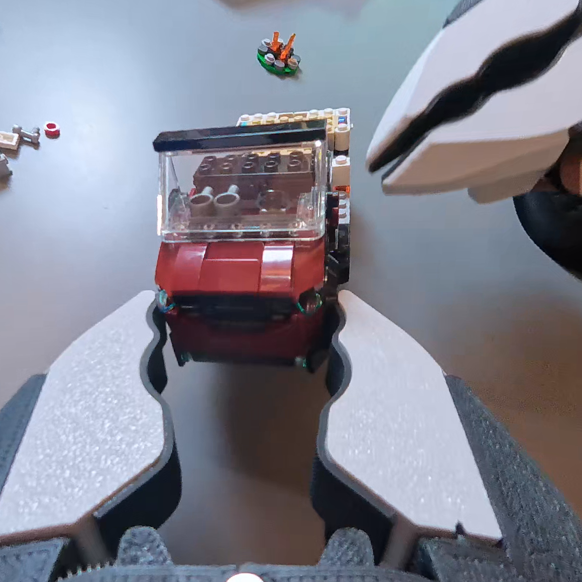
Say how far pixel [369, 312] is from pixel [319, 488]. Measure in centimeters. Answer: 5.6 cm
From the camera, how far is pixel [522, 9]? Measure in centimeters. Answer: 16.0 cm
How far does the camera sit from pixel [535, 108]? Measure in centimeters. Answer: 14.6 cm
